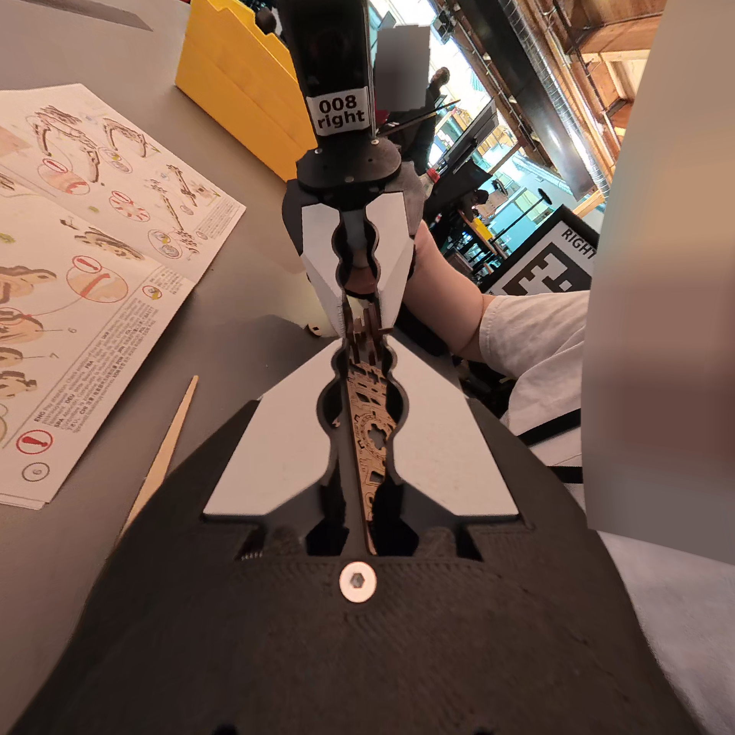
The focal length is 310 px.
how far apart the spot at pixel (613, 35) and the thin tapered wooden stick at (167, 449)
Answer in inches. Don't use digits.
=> Two hundred forty-eight inches.
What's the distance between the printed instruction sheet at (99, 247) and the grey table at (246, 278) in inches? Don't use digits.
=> Four inches.
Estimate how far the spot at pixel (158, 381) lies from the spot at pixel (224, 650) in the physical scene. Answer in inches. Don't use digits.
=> Six inches.
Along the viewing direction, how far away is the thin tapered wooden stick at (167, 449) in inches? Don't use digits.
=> Five inches.
